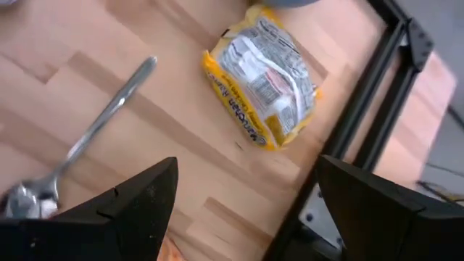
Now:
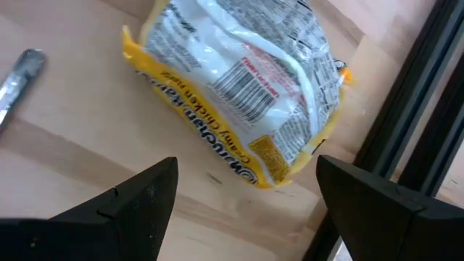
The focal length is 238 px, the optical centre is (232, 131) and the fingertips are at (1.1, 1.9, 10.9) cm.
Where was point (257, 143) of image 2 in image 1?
[268, 118]
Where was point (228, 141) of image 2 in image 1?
[252, 118]
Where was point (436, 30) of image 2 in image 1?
[369, 74]
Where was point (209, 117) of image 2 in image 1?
[242, 103]
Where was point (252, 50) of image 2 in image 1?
[270, 69]
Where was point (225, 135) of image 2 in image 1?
[250, 114]
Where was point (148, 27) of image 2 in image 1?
[218, 52]
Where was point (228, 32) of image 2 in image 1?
[258, 59]
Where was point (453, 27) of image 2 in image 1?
[378, 74]
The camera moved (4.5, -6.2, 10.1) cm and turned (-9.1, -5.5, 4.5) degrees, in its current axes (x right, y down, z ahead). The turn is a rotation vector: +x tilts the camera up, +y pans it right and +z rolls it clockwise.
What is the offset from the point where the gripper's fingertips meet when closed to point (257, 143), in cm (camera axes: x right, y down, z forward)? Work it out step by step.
In image 1: (268, 118)
Lens distortion: small
With the camera's turn undone = (268, 118) rotated by (9.1, 5.5, -4.5) degrees = (290, 75)
Shift in y = 75 - 143 = -68 px
Pixels from centre = 75 - 131 = -56 px
Depth = (focal length * move down - pixels from centre * move ahead) / shift = (238 * (-6.2) - (-56) * 10.1) / (-68) = (-1475.6 - (-565.6)) / (-68) = -910 / (-68) = 13.4 cm
Right of the camera = (x - centre x) * depth / focal length = (257 - 232) * 13.4 / 238 = 1.4 cm
Down from the camera = (y - centre y) * depth / focal length = (143 - 131) * 13.4 / 238 = 0.7 cm
From the fingertips = (right, down, depth) - fingertips = (1.4, 0.7, 13.4) - (1.1, 1.9, 10.9) = (0.3, -1.2, 2.5) cm
Would closing now pinch that exact spot? no
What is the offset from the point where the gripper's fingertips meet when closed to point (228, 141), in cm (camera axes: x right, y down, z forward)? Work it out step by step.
In image 1: (252, 118)
Lens distortion: small
With the camera's turn undone = (252, 118) rotated by (9.1, 5.5, -4.5) degrees = (273, 76)
Shift in y = 76 - 141 = -65 px
Pixels from centre = 76 - 131 = -55 px
Depth = (focal length * move down - pixels from centre * move ahead) / shift = (238 * (-6.2) - (-55) * 10.1) / (-65) = (-1475.6 - (-555.5)) / (-65) = -920.1 / (-65) = 14.2 cm
Right of the camera = (x - centre x) * depth / focal length = (228 - 232) * 14.2 / 238 = -0.2 cm
Down from the camera = (y - centre y) * depth / focal length = (141 - 131) * 14.2 / 238 = 0.6 cm
From the fingertips = (right, down, depth) - fingertips = (-0.2, 0.6, 14.2) - (1.1, 1.9, 10.9) = (-1.3, -1.3, 3.3) cm
Would closing now pinch that exact spot? no
